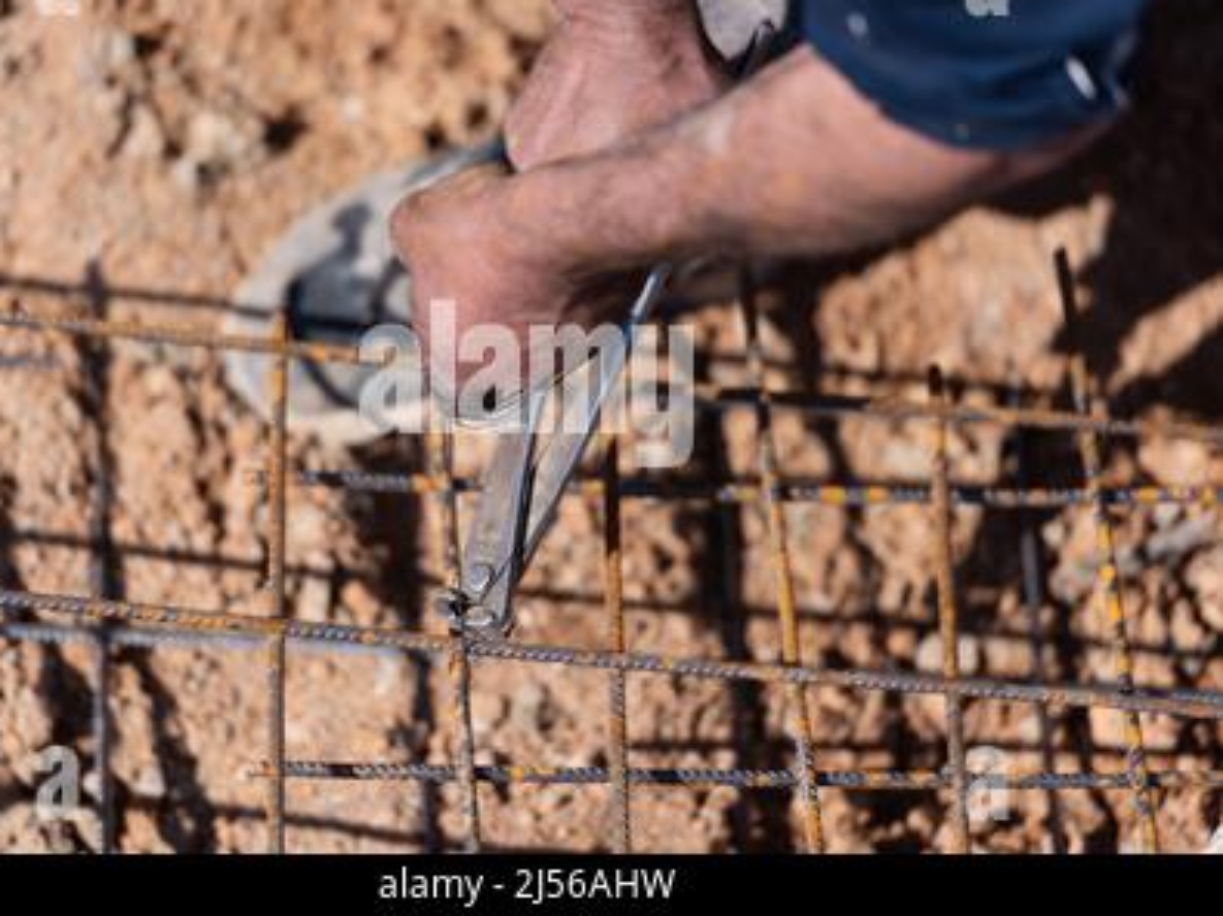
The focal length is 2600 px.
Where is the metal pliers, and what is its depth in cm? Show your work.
Location: (546, 453)
Edge pixels: (459, 626), (769, 26)
Size in pixels = sqrt((769 - 459)^2 + (626 - 26)^2) = 675 px
True size ≈ 26.0 cm
Depth = focal length * true size / size in pixels = 2600 * 26.0 / 675 = 100.1 cm
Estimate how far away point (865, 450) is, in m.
1.21
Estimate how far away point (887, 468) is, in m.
1.21
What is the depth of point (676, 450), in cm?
118.8
